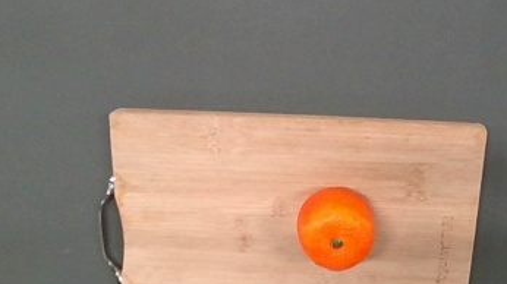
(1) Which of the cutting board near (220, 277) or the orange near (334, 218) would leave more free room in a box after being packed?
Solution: the orange
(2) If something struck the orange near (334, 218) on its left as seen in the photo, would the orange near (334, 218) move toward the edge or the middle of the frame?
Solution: the edge
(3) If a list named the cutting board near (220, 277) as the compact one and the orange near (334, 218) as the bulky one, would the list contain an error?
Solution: yes
